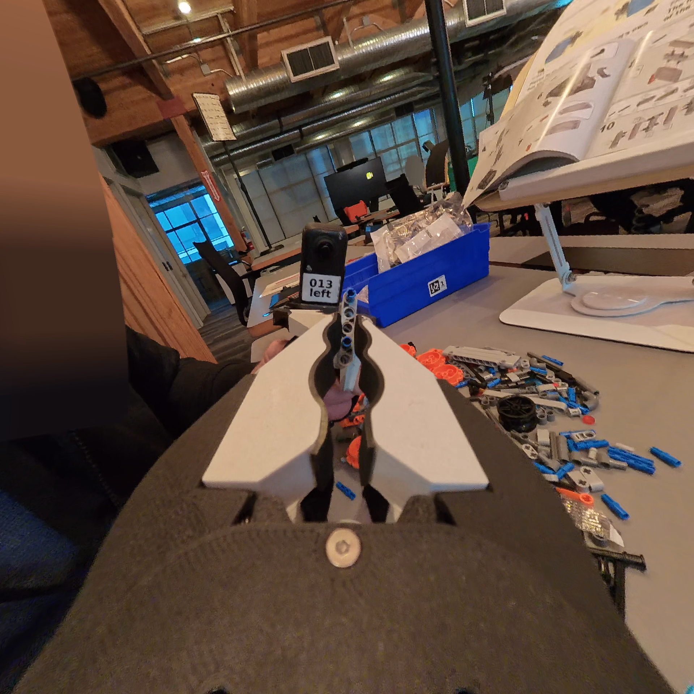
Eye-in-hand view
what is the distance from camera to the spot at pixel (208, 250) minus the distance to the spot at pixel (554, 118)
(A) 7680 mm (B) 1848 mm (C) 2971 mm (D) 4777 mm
B
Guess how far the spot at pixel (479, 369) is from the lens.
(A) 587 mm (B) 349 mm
B
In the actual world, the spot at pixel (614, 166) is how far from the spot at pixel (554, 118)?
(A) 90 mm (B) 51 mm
A
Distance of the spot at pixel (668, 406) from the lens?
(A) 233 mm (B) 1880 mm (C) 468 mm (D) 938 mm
A
